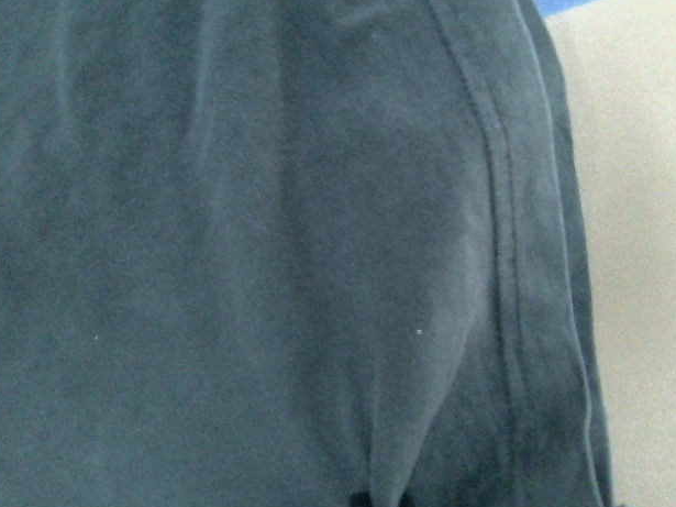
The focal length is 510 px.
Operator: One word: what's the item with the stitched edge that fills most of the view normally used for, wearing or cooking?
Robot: Wearing
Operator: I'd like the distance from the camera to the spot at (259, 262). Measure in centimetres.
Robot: 16.4 cm
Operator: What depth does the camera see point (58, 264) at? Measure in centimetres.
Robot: 18.5 cm
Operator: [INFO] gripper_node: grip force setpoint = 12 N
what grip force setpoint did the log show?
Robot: The grip force setpoint was 12 N.
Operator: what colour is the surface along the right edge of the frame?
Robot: Beige, light tan
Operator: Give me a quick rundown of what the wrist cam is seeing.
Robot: A close-up of dark grey-blue cloth with soft folds and a stitched edge running down the right side. It lies next to a plain beige surface, with a bit of blue at the top right. A small dark shape pokes in at the bottom edge, probably part of the gripper.
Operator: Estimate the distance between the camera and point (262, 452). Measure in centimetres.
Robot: 15.8 cm
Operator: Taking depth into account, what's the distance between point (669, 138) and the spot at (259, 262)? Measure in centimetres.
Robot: 12.6 cm
